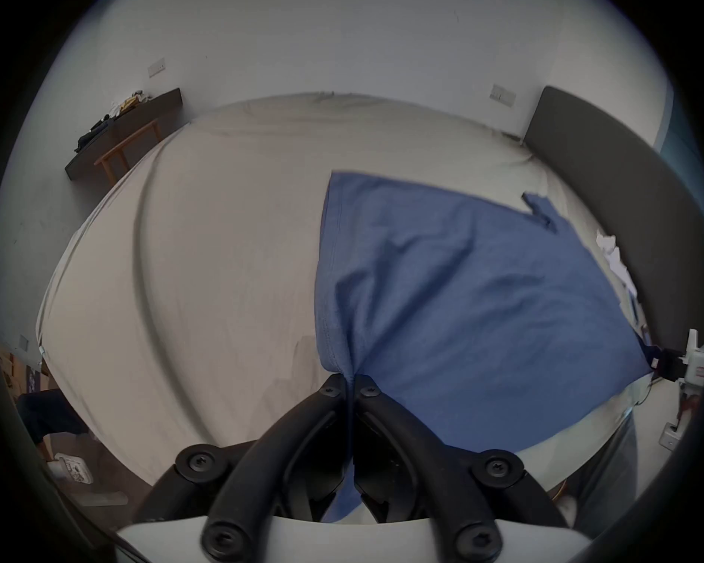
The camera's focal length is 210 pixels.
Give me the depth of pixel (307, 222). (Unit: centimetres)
Roughly 26.9 centimetres.
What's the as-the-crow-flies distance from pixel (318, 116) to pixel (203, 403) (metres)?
Roughly 0.774 metres.
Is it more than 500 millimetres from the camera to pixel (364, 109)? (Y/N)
Y.
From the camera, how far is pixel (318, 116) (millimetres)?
Roughly 557 millimetres.
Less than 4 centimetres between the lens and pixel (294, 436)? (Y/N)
N.
